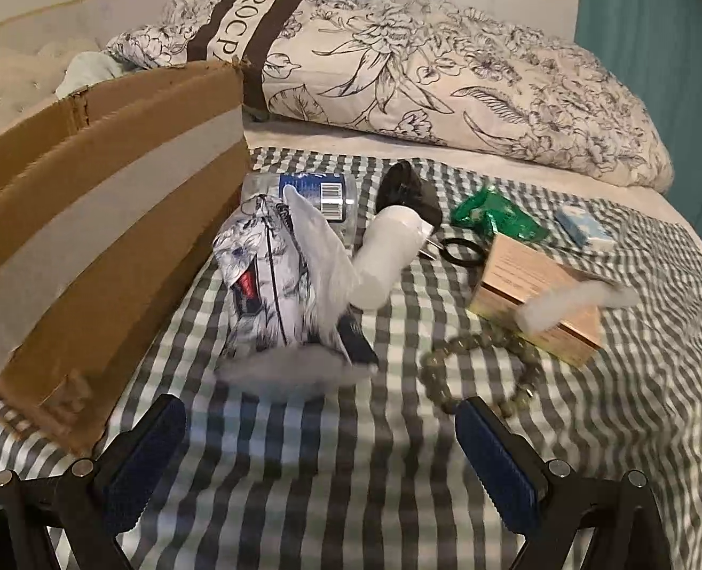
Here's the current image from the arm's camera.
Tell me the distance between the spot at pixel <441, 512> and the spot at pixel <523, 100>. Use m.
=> 0.547 metres.
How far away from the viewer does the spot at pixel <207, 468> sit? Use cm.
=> 14.0 centimetres.
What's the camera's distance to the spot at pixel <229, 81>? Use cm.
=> 20.6 centimetres.
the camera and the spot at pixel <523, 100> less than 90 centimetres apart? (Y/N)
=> Y.
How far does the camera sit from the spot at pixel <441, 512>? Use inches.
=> 5.1 inches.
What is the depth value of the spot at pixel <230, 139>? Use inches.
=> 9.1 inches.
